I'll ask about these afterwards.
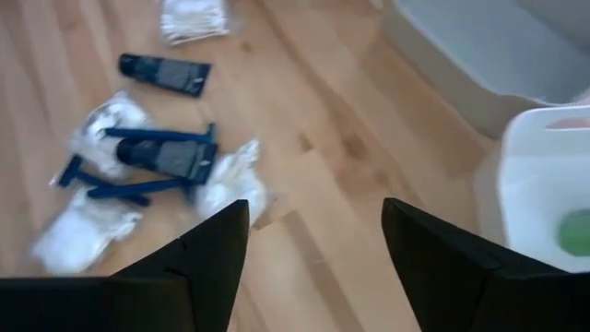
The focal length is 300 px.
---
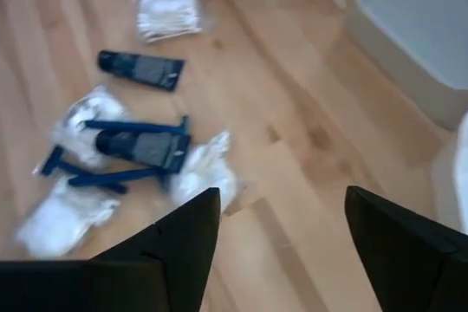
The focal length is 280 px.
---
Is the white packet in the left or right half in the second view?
left
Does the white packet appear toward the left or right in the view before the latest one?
left
